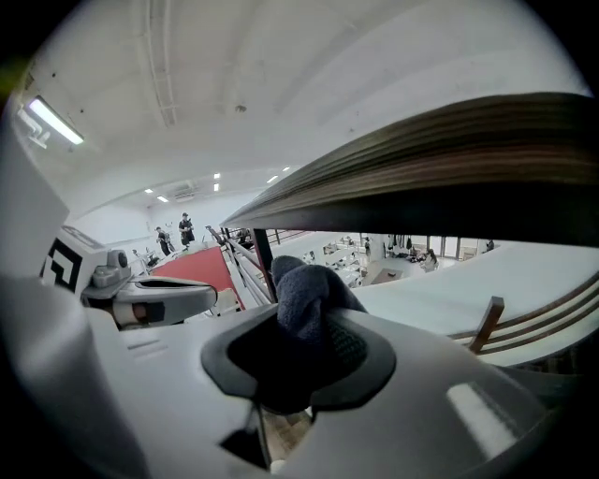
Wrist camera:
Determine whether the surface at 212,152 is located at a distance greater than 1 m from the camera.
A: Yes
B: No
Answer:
A
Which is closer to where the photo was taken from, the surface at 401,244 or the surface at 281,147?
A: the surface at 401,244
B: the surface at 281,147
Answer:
B
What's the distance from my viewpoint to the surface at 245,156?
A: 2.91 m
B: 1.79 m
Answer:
A
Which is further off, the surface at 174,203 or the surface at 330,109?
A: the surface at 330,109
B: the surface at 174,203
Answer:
B
